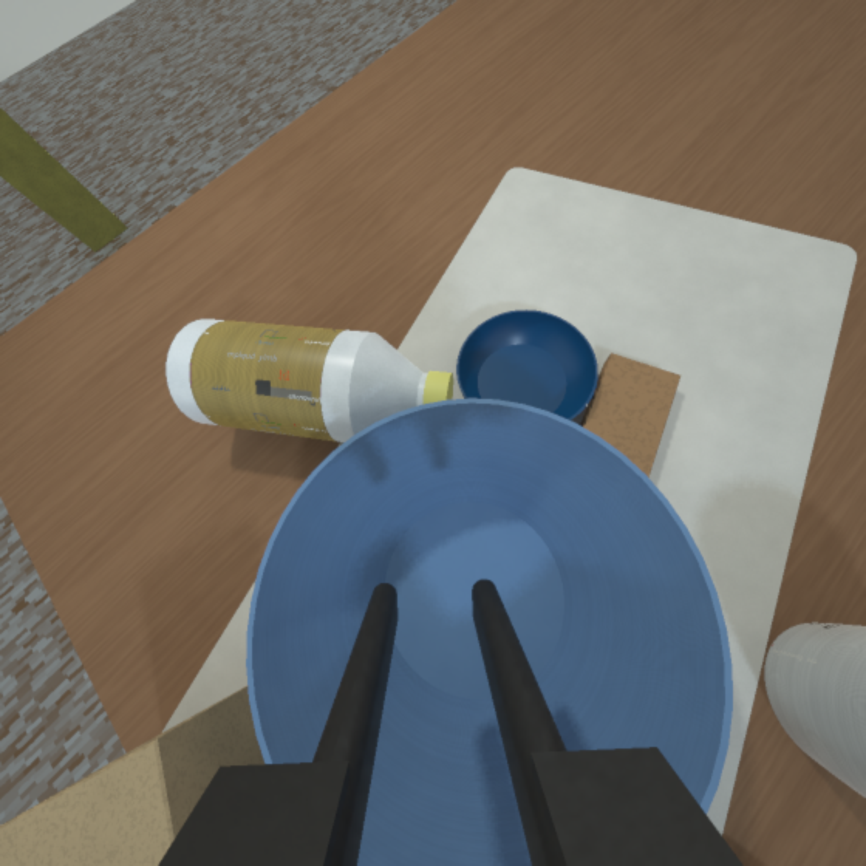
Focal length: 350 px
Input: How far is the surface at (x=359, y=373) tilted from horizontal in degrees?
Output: 34
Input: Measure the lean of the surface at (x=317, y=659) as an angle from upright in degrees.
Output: 24
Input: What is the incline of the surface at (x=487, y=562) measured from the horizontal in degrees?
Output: 0
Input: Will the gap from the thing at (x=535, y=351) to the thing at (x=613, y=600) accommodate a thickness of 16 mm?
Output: Yes
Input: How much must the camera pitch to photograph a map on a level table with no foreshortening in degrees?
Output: 20
